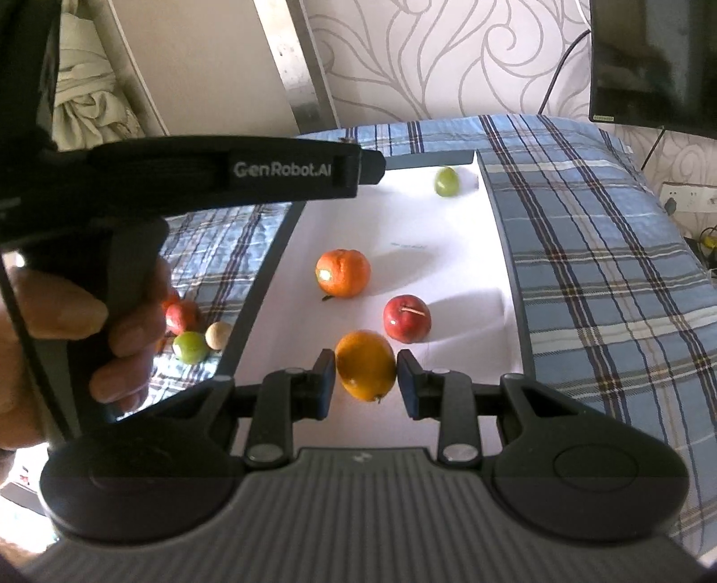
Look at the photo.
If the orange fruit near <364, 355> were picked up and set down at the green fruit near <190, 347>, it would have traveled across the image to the left.
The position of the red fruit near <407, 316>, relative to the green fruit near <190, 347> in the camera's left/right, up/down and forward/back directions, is 163 mm to the right, 33 mm up and 41 mm back.
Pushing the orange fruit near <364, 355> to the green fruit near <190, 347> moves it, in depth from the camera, farther
